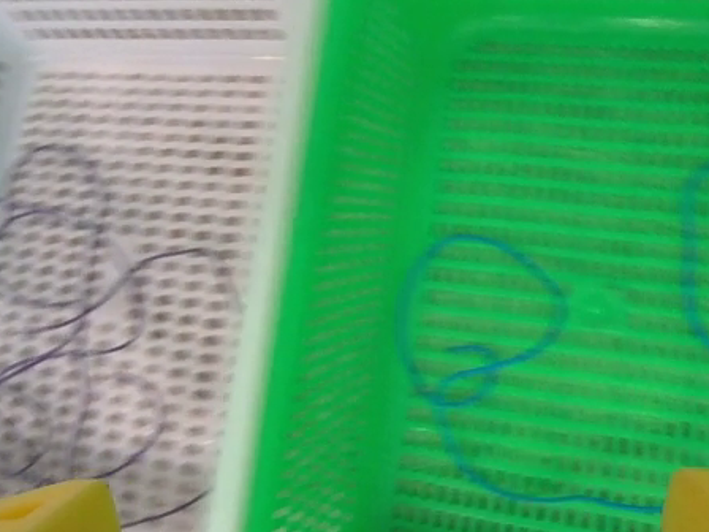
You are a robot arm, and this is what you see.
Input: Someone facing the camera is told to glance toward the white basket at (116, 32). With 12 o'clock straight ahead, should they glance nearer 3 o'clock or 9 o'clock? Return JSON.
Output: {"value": "3 o'clock"}
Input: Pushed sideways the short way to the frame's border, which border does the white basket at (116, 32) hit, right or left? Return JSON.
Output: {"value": "left"}
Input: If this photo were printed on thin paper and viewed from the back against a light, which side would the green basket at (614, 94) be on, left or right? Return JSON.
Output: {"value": "left"}
